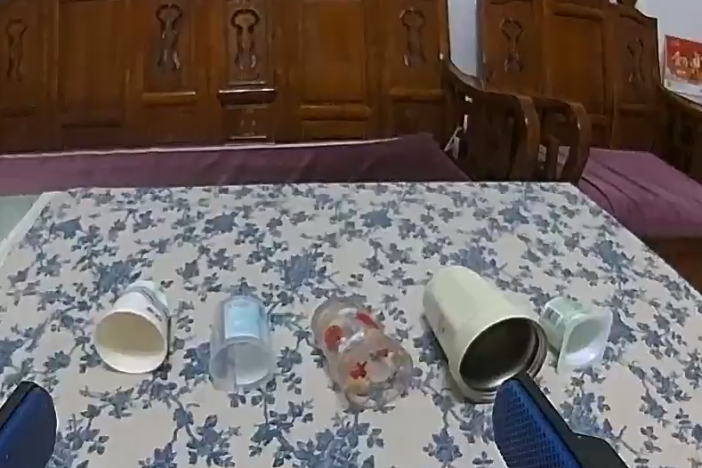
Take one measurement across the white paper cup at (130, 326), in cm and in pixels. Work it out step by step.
True span ≈ 7.2 cm
Opposite edges: (94, 326), (170, 326)
Span in the image = 170 − 94 = 76 px
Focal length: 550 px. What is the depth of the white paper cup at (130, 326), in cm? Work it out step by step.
Distance from the camera = focal length × true span / span in the image = 550 × 7.2 / 76 = 52.1 cm
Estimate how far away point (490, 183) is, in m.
0.95
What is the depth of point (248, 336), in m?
0.47
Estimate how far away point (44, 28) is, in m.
1.48
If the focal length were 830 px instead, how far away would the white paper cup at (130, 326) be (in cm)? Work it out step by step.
Distance from the camera = focal length × true span / span in the image = 830 × 7.2 / 76 = 78.6 cm
